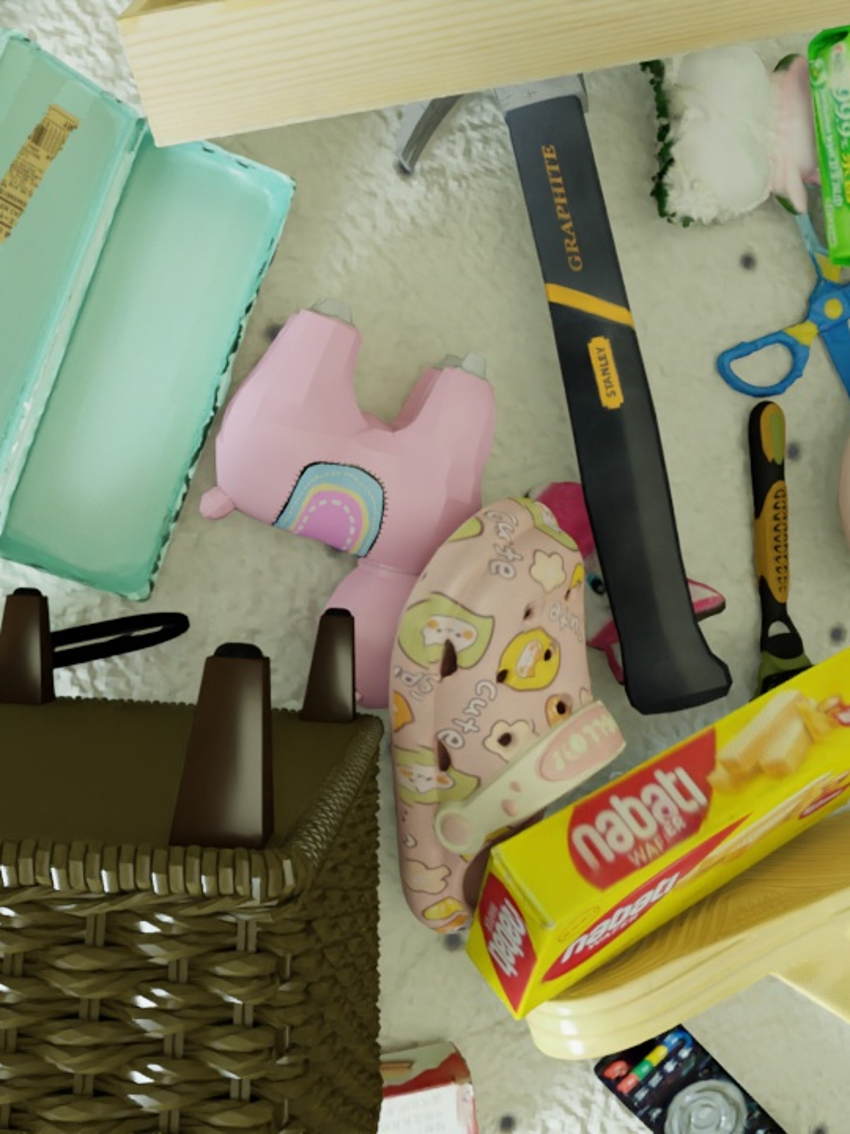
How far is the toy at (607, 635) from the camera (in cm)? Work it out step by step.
Edge pixels: (528, 493), (725, 608)
Actual span across the line of sight ≈ 10.2 cm
Span in pixels = √((725 - 528)² + (608 - 493)²) = 228 px
Focal length ≈ 1440 px
Depth = focal length × actual span / span in pixels = 1440 × 10.2 / 228 = 64.4 cm
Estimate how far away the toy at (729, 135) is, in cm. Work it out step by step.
Edge pixels: (724, 46), (722, 223)
Actual span across the line of sight ≈ 8.0 cm
Span in pixels = √((724 - 722)² + (223 - 46)²) = 177 px
Depth = focal length × actual span / span in pixels = 1440 × 8.0 / 177 = 65.1 cm
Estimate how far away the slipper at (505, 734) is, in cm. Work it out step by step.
Edge pixels: (442, 544), (469, 920)
Actual span across the line of sight ≈ 15.3 cm
Span in pixels = √((469 - 442)² + (920 - 544)²) = 377 px
Depth = focal length × actual span / span in pixels = 1440 × 15.3 / 377 = 58.4 cm
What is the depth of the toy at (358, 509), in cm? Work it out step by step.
Edge pixels: (492, 394), (355, 690)
Actual span across the line of sight ≈ 13.4 cm
Span in pixels = √((492 - 355)² + (690 - 394)²) = 326 px
Depth = focal length × actual span / span in pixels = 1440 × 13.4 / 326 = 59.2 cm
